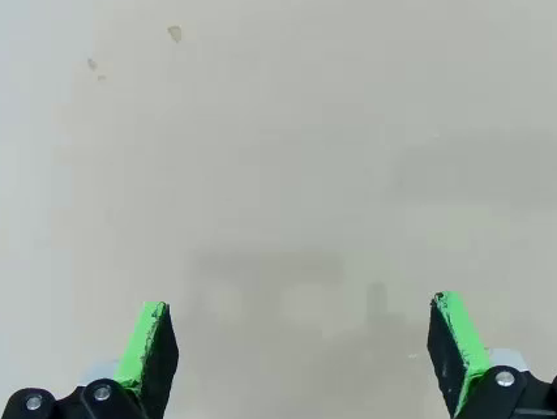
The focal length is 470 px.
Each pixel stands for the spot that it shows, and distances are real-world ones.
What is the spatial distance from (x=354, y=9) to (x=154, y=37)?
0.122 meters

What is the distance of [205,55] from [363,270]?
0.152 m

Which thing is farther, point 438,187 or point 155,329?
point 438,187

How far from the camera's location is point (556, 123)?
23.1 centimetres

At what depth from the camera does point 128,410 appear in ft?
0.297

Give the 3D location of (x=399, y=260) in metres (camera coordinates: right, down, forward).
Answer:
(0.063, 0.027, 0.242)

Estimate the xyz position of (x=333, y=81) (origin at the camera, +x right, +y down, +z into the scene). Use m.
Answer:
(0.030, -0.070, 0.253)

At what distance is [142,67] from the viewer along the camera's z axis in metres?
0.272

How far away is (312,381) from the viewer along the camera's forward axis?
0.808 feet

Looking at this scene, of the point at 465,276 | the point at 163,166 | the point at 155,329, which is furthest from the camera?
the point at 163,166

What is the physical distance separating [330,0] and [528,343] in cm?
22.6

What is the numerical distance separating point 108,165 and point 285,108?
4.35 inches

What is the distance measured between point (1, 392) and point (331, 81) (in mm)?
304

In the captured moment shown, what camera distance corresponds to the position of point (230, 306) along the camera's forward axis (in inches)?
10.06

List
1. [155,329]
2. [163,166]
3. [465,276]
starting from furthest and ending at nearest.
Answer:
1. [163,166]
2. [465,276]
3. [155,329]

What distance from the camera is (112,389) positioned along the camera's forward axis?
0.316ft

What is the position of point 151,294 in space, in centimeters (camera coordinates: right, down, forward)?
(-7.3, 4.9, 26.3)

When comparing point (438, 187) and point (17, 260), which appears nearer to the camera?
point (438, 187)

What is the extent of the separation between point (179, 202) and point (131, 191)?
3.2cm

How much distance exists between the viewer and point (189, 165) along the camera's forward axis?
26.3 cm

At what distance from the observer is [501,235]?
0.766ft

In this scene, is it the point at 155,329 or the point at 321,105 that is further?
the point at 321,105

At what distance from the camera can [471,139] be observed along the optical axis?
239mm
